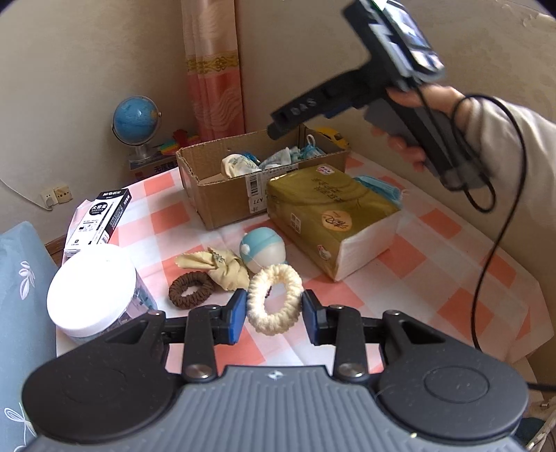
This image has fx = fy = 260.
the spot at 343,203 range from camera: 26 centimeters
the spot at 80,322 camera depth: 15 centimeters
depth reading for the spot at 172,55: 92 centimeters
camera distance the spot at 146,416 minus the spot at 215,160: -37 centimeters
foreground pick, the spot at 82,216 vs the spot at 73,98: the spot at 82,216
